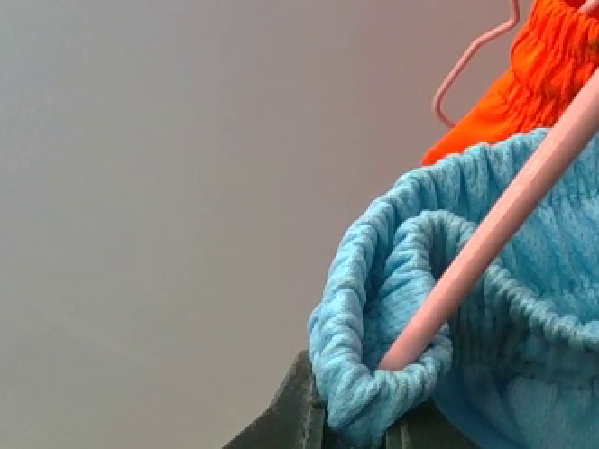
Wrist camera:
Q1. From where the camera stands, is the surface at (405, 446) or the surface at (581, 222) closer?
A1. surface at (405, 446)

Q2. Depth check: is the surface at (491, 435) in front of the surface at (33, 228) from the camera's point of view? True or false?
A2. True.

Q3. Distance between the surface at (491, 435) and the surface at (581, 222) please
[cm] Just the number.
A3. 6.0

